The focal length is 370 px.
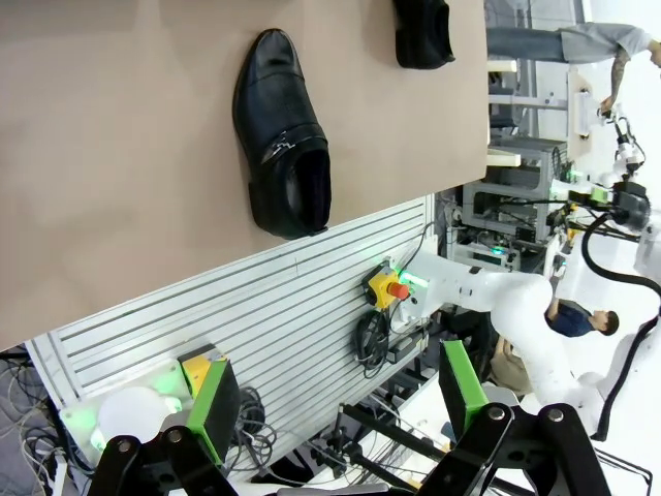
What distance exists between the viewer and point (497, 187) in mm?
2482

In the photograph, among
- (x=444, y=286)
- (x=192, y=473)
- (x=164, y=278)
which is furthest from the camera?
(x=444, y=286)

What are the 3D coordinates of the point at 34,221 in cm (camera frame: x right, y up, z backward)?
(-30.6, 3.4, -29.9)

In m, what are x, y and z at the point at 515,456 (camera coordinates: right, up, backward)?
(0.058, -0.063, -0.096)

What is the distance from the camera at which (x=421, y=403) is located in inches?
44.01

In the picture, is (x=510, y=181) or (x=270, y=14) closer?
(x=270, y=14)

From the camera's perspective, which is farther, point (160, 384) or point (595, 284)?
point (595, 284)

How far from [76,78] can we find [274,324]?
589 millimetres

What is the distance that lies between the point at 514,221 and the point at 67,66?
9.332 ft

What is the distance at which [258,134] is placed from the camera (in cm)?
42.7

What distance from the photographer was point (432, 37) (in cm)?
56.4

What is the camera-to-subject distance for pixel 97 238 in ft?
1.170

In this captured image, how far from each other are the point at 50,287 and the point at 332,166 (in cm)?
43.7

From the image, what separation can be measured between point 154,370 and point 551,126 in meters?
4.183

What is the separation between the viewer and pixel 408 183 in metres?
0.741

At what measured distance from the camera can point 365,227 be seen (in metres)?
0.889

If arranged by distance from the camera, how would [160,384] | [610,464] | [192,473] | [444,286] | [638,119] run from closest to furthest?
[192,473], [160,384], [444,286], [610,464], [638,119]

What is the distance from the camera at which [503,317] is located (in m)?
0.806

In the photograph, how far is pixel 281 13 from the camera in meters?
0.441

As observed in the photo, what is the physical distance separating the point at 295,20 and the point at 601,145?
355.7 centimetres

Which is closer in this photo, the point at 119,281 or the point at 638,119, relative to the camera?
the point at 119,281

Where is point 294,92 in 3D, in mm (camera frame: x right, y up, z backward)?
(-46, 202, -437)

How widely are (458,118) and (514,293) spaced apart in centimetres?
43.7
